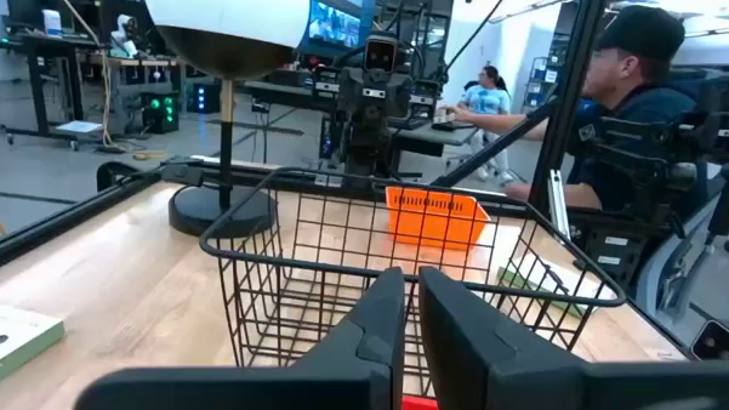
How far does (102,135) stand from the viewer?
134.99 inches

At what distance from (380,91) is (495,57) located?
141.10 inches

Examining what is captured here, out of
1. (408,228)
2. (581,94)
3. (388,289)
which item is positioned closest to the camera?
(388,289)

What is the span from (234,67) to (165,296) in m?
0.287

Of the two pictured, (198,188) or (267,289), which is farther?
(198,188)

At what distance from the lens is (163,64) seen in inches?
146.41

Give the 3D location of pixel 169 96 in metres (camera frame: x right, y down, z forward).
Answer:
(-1.886, -1.048, 3.819)

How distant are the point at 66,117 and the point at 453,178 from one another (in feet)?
13.007

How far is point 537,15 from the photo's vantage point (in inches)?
139.13

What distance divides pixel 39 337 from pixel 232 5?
0.372 m

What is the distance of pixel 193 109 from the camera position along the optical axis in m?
4.174

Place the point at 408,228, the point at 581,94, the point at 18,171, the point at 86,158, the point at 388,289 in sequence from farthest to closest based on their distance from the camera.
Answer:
1. the point at 86,158
2. the point at 18,171
3. the point at 581,94
4. the point at 408,228
5. the point at 388,289

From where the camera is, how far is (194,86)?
161.39 inches

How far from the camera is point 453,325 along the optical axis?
7.4 cm

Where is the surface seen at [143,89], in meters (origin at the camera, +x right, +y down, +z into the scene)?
(-2.027, -1.064, 3.631)

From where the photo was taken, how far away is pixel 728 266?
2.936 m

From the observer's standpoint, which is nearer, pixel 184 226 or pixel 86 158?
pixel 184 226

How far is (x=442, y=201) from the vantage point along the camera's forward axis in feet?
2.048

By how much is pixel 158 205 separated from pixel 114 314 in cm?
26.9

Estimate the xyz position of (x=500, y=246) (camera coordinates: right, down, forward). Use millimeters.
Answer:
(209, 64, 599)

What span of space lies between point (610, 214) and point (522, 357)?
87.8 centimetres

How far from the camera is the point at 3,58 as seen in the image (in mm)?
3376

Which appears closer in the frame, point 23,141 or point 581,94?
point 581,94
